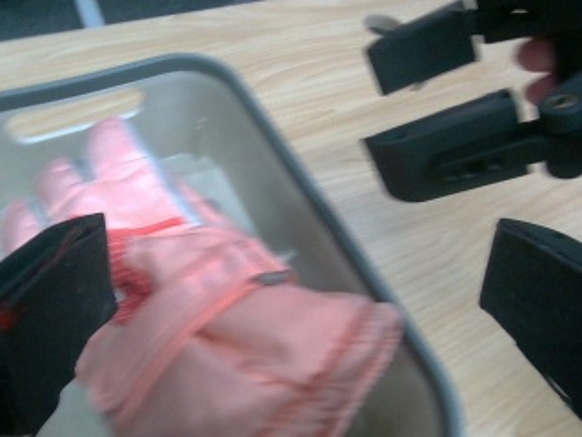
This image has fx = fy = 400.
Query: which is deeper the glove @ (220, 301) or the spot at pixel (486, 26)
Result: The spot at pixel (486, 26)
Query: Find the depth of the spot at pixel (439, 354).
Result: 26.8 centimetres
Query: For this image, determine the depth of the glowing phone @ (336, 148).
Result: No glowing phone visible
